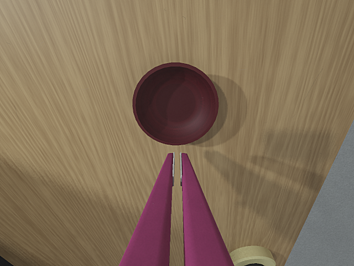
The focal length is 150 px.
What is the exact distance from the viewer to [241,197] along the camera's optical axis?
23.3cm

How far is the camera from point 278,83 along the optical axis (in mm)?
152

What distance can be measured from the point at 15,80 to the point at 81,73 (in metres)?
0.068

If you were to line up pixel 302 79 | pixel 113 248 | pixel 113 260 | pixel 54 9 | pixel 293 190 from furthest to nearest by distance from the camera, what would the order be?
1. pixel 113 260
2. pixel 113 248
3. pixel 293 190
4. pixel 302 79
5. pixel 54 9

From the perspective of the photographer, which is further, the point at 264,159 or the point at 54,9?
the point at 264,159

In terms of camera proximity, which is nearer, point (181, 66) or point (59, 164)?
point (181, 66)

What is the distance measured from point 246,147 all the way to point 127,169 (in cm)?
15.8

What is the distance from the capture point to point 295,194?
229mm

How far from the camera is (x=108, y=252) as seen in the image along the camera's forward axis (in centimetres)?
31.6

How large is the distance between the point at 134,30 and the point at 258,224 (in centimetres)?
33.3

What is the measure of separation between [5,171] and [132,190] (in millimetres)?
174

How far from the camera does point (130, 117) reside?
0.559 ft

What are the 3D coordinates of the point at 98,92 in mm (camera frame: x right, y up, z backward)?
(-81, 41, -157)

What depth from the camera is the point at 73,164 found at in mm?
204

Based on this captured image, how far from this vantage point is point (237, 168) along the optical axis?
0.205 m

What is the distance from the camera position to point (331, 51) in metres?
0.138

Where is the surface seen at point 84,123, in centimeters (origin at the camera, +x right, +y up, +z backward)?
(-10.6, 1.0, -17.4)
